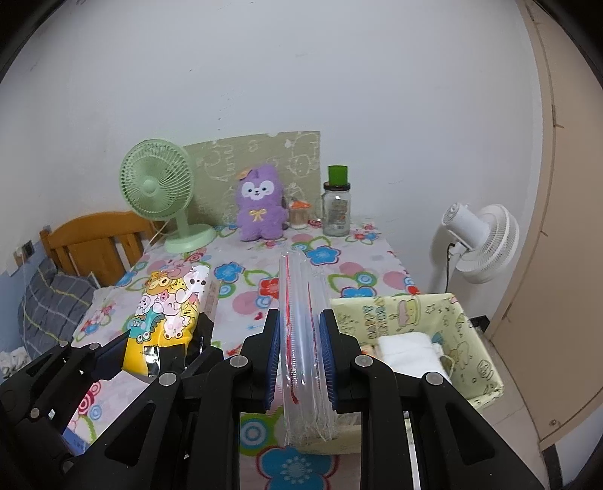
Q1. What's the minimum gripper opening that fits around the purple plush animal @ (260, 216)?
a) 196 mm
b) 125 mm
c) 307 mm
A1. b

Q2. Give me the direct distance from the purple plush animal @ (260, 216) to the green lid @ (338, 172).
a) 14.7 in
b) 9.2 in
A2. b

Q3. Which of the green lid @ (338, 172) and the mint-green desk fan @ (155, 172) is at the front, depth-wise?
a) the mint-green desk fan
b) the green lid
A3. a

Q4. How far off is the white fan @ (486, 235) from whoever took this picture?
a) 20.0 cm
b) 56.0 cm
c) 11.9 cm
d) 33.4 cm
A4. b

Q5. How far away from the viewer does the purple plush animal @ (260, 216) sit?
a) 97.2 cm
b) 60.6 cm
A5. b

